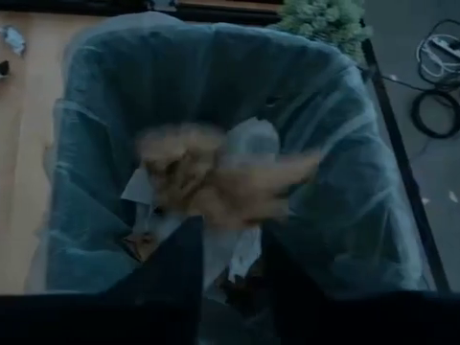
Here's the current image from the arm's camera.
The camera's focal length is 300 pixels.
| claw alignment to the translucent grey-white bag @ <350, 152> | right 7.9 centimeters / up 0.0 centimeters |
| TCP lateral offset to the brown crumpled scrap @ <216, 177> | left 0.4 centimeters |
| forward end effector travel left to the brown crumpled scrap @ <216, 177> | 10.8 centimeters |
| the translucent grey-white bag @ <350, 152> depth along approach from the jaw tips | 8.5 centimeters |
